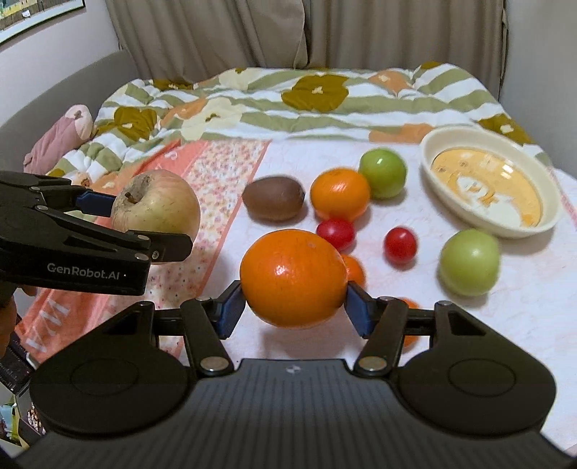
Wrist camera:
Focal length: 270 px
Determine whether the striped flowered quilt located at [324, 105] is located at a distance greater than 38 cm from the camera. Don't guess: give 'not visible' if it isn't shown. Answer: Yep
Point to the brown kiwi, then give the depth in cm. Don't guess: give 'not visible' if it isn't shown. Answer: [272, 197], 25.9 cm
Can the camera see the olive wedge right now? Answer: Nope
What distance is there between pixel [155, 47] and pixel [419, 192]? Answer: Approximately 165.8 cm
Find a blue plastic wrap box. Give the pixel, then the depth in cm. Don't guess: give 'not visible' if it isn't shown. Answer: not visible
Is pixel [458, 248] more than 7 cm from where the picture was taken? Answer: Yep
